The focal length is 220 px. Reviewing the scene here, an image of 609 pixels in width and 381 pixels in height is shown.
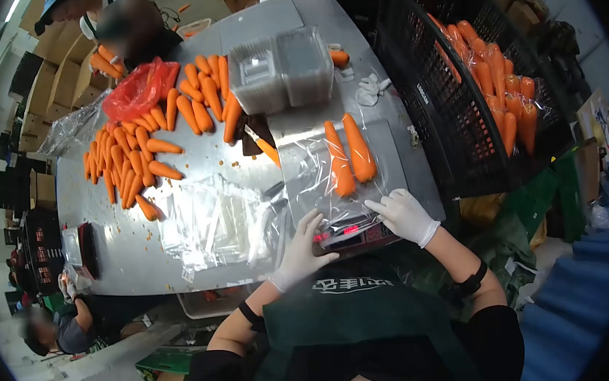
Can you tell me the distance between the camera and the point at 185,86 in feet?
2.22

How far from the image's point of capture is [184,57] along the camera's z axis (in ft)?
2.55

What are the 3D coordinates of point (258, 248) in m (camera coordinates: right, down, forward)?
(-0.136, 0.176, 0.647)

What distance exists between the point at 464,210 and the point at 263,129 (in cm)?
145.8

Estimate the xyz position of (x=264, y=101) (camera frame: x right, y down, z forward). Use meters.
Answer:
(-0.111, -0.251, 0.594)

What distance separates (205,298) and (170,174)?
1159 millimetres

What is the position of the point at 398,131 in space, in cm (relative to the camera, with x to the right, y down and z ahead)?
(28.8, -17.7, 62.8)

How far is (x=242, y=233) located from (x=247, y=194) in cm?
12.2

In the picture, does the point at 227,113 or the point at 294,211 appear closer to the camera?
the point at 294,211

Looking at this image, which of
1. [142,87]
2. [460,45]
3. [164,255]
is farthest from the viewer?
[142,87]

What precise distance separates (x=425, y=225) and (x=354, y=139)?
0.26 m

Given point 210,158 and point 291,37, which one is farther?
point 210,158

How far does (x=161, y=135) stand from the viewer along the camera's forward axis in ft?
2.53

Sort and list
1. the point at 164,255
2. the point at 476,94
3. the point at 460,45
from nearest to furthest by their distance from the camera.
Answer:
the point at 476,94
the point at 460,45
the point at 164,255

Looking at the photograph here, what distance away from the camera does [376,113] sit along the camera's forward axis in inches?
25.09

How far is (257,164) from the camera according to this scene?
27.05 inches

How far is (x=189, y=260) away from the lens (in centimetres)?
68.7

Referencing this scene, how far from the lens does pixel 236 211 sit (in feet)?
2.18

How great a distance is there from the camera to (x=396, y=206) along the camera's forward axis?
1.410 ft

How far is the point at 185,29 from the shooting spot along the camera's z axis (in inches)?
60.54

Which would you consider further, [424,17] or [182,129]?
[182,129]

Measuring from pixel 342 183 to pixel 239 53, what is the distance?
472 mm

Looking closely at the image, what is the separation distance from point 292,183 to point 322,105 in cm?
28.2
